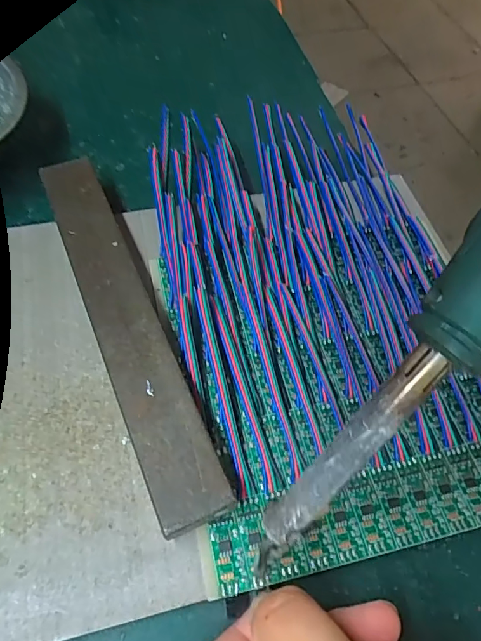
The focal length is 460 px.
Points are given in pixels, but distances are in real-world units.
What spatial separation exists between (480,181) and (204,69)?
1628 mm

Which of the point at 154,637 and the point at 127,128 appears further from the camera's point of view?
the point at 127,128

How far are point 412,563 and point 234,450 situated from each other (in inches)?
3.42

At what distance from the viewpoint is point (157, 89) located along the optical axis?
0.34 metres

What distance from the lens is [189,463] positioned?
0.575 ft

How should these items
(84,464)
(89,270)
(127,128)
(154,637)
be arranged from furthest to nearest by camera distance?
(127,128) > (89,270) > (84,464) > (154,637)

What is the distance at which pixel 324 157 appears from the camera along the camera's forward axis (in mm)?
286

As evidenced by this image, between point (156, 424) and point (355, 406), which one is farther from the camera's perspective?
point (355, 406)

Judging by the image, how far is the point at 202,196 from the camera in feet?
0.84

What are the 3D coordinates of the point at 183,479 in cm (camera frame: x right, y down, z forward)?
(-2.1, 6.0, 17.2)

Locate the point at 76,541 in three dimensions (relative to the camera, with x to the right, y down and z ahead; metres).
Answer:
(-0.064, 0.086, 0.177)

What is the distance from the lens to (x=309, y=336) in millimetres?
228

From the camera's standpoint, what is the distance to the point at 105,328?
0.672ft

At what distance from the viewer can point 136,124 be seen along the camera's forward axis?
1.032 ft

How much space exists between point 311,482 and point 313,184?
0.18 metres

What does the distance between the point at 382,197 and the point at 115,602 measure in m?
0.24

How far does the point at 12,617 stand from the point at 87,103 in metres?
0.30

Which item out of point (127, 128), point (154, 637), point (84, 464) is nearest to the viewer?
point (154, 637)

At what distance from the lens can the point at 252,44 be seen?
1.155 ft

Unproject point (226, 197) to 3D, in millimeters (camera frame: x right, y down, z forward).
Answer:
(-8, -69, 256)

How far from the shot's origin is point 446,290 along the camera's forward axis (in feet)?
0.46

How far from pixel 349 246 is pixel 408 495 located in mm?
133

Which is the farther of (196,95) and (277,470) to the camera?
(196,95)
